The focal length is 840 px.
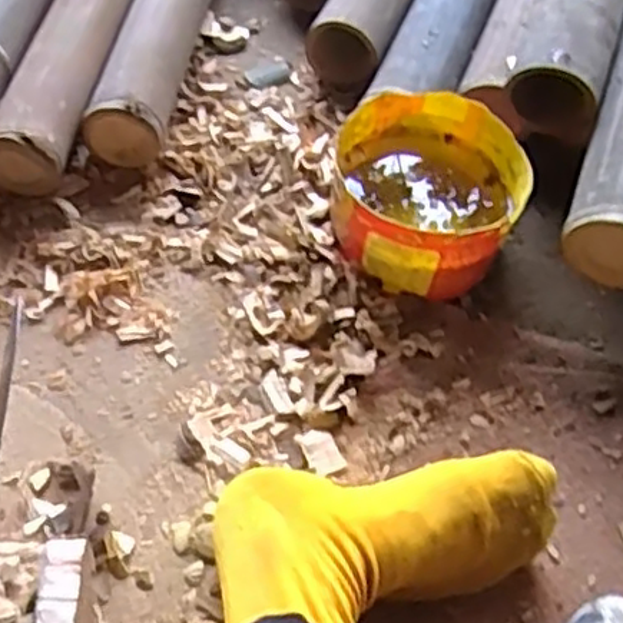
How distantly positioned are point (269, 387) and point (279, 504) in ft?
0.41

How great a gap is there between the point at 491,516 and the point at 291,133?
0.38 meters

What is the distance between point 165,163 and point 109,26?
0.14m

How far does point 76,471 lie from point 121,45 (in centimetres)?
37.3

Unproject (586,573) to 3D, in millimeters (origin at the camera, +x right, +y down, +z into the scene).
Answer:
(176, 164, 587)

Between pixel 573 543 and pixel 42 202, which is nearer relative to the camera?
pixel 573 543

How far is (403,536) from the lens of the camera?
517 mm

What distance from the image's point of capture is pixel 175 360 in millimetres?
649

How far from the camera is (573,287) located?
70.0 cm

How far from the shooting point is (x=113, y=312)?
660mm

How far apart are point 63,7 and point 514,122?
0.42 meters

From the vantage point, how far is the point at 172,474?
60.7 centimetres

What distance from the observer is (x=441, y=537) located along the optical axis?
0.53 m

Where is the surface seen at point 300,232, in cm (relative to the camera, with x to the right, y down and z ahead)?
(-1.0, -6.7, 69.6)

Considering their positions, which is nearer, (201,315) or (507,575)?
(507,575)

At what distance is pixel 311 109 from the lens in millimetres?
786

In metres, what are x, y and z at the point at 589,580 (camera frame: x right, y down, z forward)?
(0.177, 0.168, 0.585)

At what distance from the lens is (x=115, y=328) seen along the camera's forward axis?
0.66 metres

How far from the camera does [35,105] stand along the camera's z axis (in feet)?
2.21

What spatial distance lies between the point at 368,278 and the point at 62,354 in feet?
0.79
